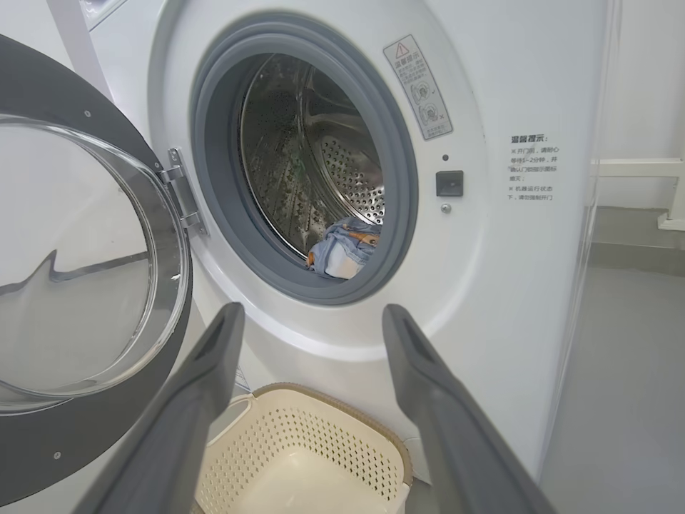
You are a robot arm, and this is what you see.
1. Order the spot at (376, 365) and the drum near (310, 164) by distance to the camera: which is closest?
spot at (376, 365)
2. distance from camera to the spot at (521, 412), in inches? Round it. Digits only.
13
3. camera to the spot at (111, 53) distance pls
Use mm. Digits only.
418
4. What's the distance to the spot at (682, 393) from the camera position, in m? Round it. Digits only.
0.56
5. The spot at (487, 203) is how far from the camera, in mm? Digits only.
276
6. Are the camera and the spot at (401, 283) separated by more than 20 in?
no
